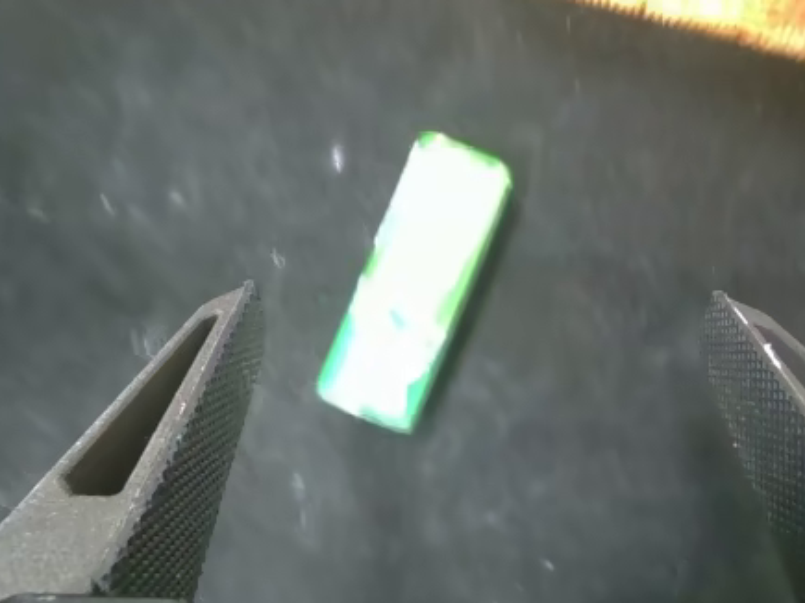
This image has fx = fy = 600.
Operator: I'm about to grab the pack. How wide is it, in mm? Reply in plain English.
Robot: It measures about 32 mm.
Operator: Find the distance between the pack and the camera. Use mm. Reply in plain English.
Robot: 173 mm.
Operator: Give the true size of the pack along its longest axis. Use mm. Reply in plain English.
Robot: Estimated 84 mm.
